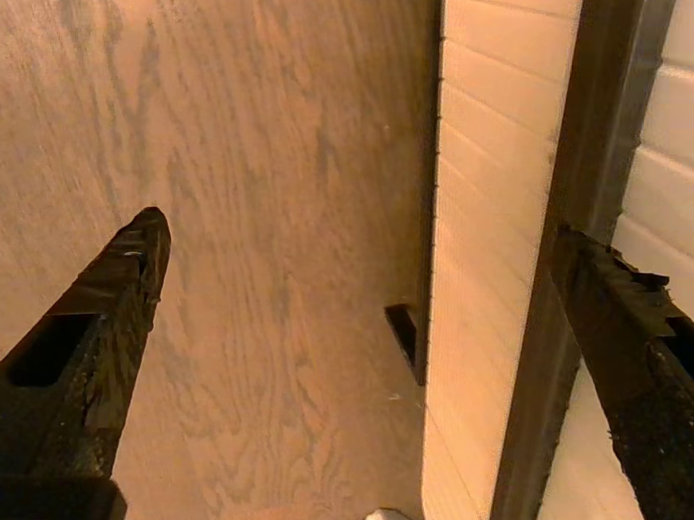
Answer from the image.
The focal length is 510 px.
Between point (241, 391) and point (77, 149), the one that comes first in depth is point (77, 149).
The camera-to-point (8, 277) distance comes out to 403 millimeters.
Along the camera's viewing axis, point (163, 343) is 473 millimeters out.
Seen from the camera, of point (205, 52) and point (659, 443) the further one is point (205, 52).
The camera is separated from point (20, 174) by 366 millimeters.
